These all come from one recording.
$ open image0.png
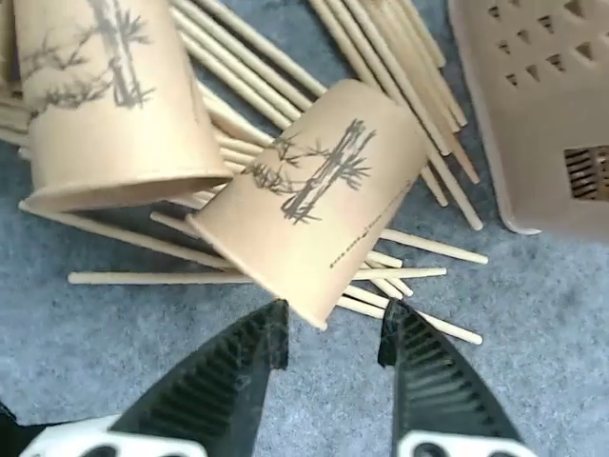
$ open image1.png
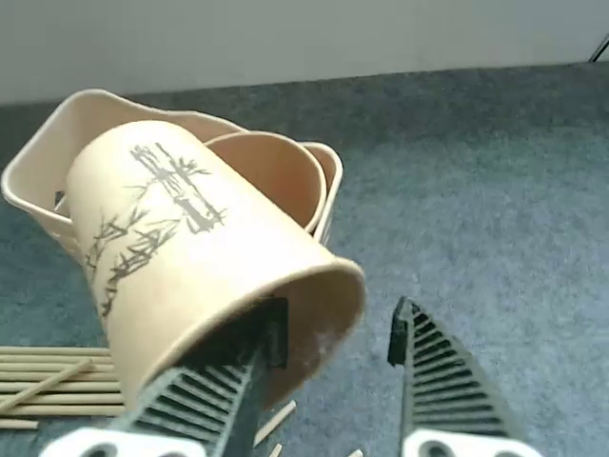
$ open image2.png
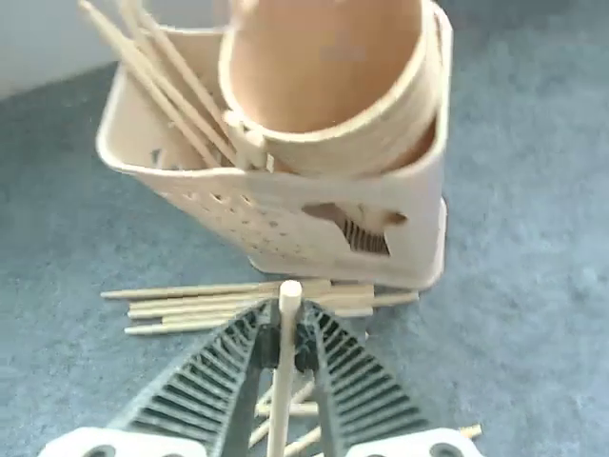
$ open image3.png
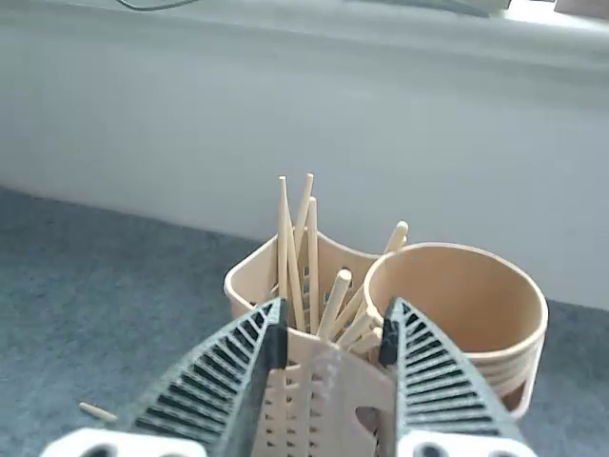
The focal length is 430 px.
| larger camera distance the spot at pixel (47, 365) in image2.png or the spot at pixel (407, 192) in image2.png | The spot at pixel (47, 365) in image2.png |
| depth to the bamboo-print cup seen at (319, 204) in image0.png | 5.9 in |
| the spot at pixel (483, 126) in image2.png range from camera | 12.7 in |
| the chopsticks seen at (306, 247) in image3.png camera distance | 10.3 in |
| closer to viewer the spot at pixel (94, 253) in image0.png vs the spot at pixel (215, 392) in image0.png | The spot at pixel (215, 392) in image0.png |
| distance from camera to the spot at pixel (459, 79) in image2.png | 13.4 in |
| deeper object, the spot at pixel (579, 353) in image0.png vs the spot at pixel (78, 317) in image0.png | The spot at pixel (579, 353) in image0.png |
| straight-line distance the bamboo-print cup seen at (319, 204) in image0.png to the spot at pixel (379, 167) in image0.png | 1.1 in |
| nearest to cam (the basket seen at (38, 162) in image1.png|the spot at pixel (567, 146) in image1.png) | The basket seen at (38, 162) in image1.png |
